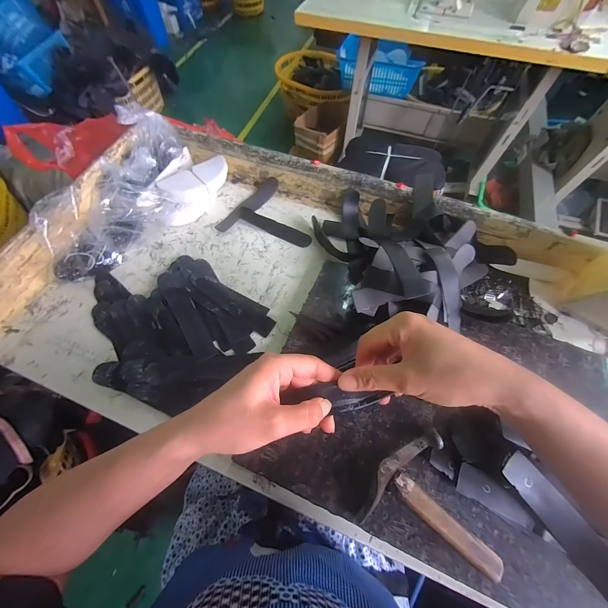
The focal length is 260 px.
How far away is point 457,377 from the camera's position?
0.20 metres

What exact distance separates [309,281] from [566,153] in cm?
162.2

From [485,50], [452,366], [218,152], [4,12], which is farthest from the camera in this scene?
[4,12]

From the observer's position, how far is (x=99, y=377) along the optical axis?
16.72 inches

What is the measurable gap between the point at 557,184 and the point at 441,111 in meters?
0.71

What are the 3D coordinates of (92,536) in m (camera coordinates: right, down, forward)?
(-0.179, 0.197, 0.222)

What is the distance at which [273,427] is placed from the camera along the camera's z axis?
0.20 m

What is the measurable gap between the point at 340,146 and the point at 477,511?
5.608 feet

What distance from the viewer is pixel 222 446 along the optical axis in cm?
20.2

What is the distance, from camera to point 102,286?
48.9 cm

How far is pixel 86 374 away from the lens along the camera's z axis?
1.409 ft

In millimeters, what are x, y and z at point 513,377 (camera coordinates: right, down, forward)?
(150, 53, 188)

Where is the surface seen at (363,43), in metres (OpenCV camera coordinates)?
(0.259, -1.125, 1.131)

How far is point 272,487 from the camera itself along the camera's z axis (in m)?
0.36

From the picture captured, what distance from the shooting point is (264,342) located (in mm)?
449

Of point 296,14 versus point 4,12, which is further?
point 4,12

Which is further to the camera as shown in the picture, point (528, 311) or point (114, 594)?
point (114, 594)

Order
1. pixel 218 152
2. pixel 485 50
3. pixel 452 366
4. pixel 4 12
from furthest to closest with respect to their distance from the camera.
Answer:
pixel 4 12 → pixel 485 50 → pixel 218 152 → pixel 452 366

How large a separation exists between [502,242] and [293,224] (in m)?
0.41

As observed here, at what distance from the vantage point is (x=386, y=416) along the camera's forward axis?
379 millimetres

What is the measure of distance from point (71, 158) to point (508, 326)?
41.84 inches

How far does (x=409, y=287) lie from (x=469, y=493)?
27.5cm
